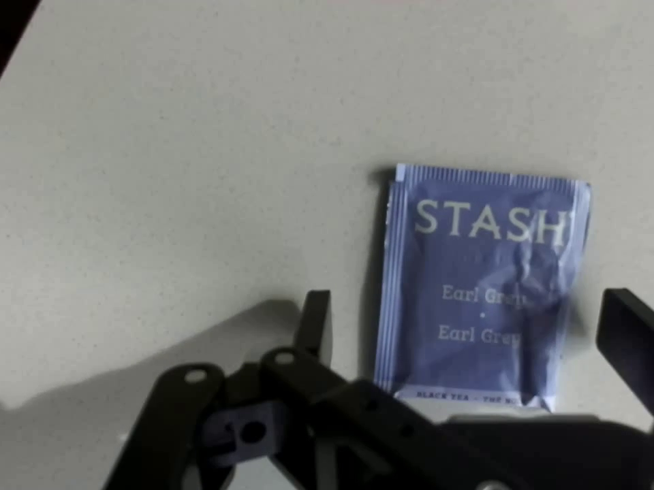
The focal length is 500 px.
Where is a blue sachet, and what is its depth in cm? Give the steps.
Location: (480, 272)
Edges: (470, 402), (491, 172)
Apparent size = √((491 − 470)² + (402 − 172)²) = 231 px
Actual size ≈ 7.5 cm
Depth = focal length × actual size / apparent size = 500 × 7.5 / 231 = 16.2 cm
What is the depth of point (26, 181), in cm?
16.0
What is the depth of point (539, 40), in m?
0.158
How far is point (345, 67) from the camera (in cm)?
15.8
